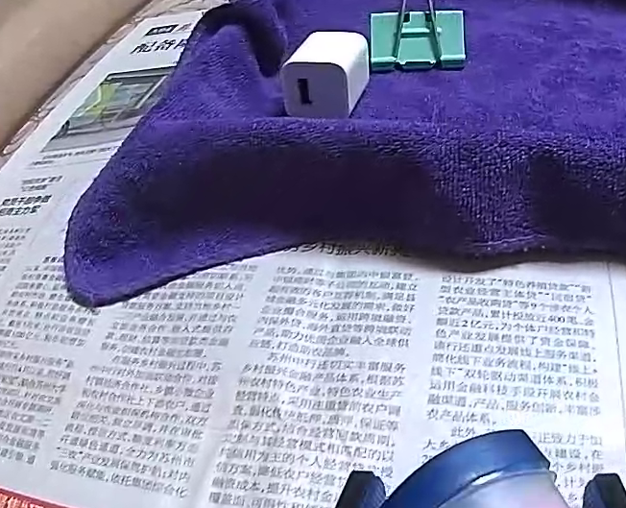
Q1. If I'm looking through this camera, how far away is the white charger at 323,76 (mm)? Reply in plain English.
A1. Looking through the camera, the white charger at 323,76 is about 211 mm away.

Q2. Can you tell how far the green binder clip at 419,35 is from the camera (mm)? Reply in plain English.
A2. The green binder clip at 419,35 has a depth from the camera of 245 mm.

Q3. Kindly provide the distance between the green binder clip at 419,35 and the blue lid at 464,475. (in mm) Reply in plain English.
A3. The vector from the green binder clip at 419,35 to the blue lid at 464,475 has a length of 201 mm.

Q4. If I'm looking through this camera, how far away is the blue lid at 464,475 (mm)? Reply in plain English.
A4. The distance between the lens and the blue lid at 464,475 is 98 mm.

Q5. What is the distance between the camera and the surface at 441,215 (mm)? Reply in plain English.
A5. Relative to the camera, the surface at 441,215 sits at a depth of 159 mm.

